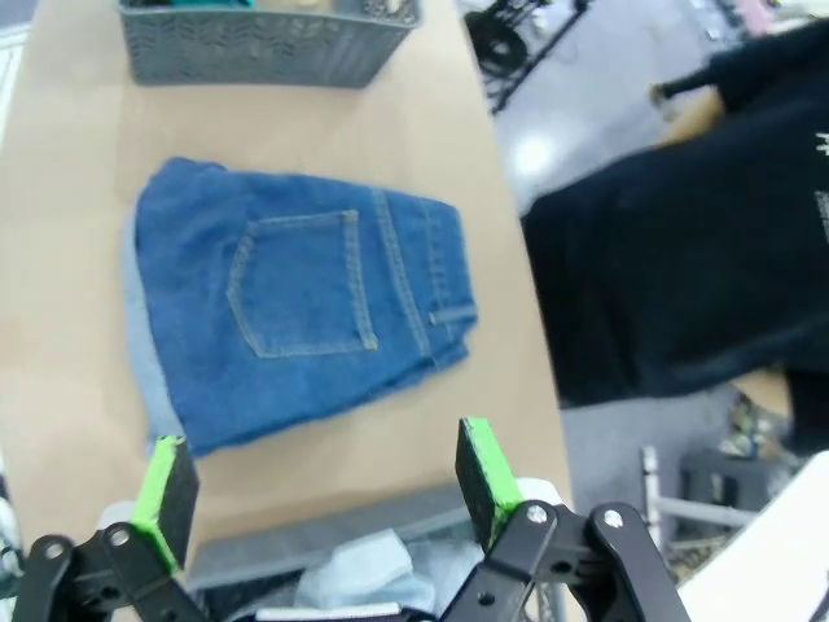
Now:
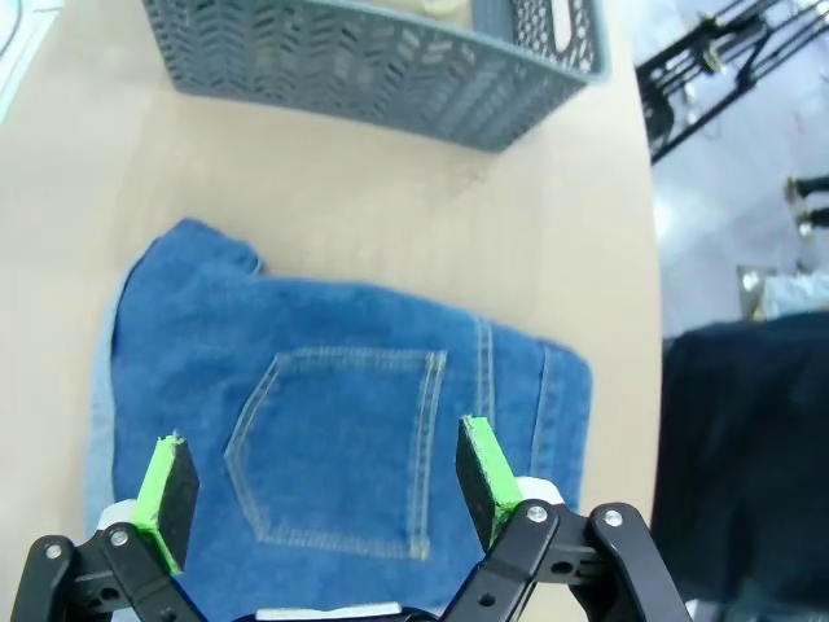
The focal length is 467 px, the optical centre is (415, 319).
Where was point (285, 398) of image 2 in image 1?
[260, 253]
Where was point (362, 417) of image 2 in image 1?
[311, 259]
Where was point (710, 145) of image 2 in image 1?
[567, 68]
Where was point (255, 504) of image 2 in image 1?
[252, 332]
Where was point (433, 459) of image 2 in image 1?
[364, 280]
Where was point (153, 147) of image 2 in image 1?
[128, 127]
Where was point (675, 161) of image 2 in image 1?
[533, 86]
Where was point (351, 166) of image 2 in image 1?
[268, 114]
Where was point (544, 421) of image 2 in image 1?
[433, 244]
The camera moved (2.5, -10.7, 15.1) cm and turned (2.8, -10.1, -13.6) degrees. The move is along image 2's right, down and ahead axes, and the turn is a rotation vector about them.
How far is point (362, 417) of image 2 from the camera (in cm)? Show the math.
Same point in image 1: (311, 259)
Lens distortion: small
Corrected for the turn = (311, 259) rotated by (-2.8, 10.1, 13.6) degrees = (408, 270)
Shift in y = 270 - 417 = -147 px
Pixels from centre = 270 - 319 = -49 px
Depth = (focal length * move down - pixels from centre * move ahead) / shift = (467 * (-10.7) - (-49) * 15.1) / (-147) = (-4996.9 - (-739.9)) / (-147) = -4257 / (-147) = 29.0 cm
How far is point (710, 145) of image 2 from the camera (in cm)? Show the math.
Same point in image 1: (567, 68)
Lens distortion: too large to triangulate
Estimated depth ≈ 157.5 cm
